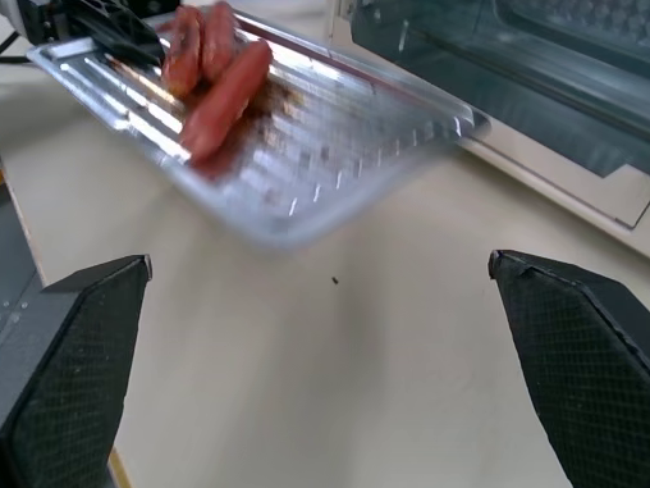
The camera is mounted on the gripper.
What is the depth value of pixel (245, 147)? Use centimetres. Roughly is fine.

It's roughly 22cm from the lens.

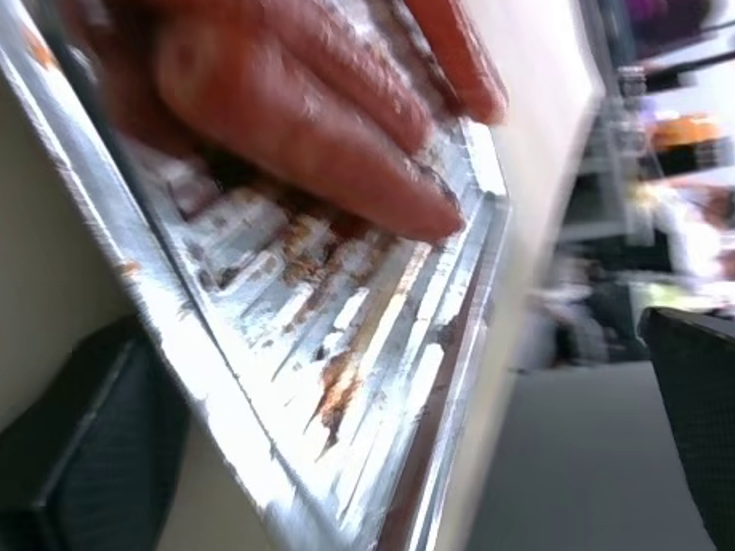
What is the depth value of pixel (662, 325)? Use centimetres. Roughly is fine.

It's roughly 10cm from the lens.

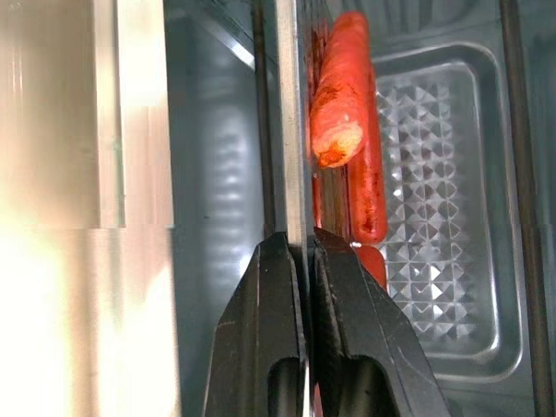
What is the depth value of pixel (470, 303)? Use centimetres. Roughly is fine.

It's roughly 28cm from the lens.

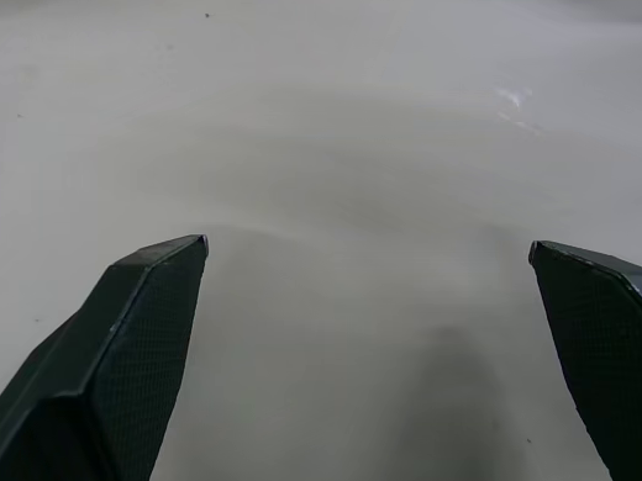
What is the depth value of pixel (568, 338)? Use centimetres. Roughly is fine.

It's roughly 8cm from the lens.

